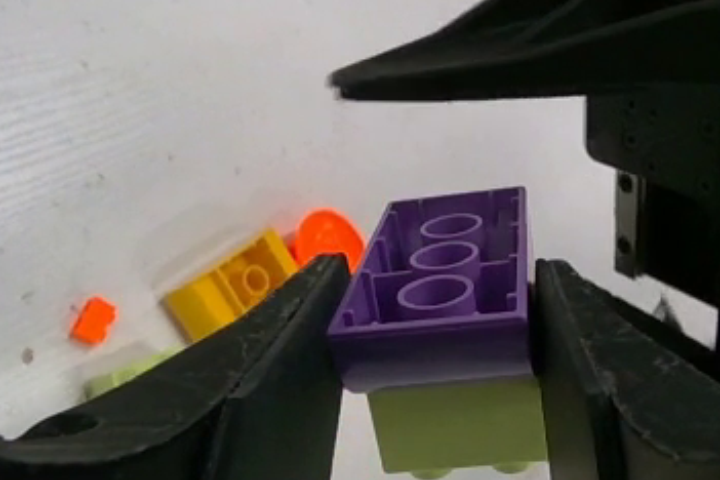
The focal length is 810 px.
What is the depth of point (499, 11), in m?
0.197
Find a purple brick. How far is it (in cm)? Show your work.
Pixel: (433, 308)
Opposite edges: (345, 298), (525, 280)
Size in pixels = √((525 − 345)² + (298 − 280)²) = 181 px
Physical size ≈ 3.1 cm
Distance from the camera = focal length × physical size ÷ size in pixels = 810 × 3.1 ÷ 181 = 13.9 cm
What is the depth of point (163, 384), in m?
0.087
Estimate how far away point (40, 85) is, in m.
0.329
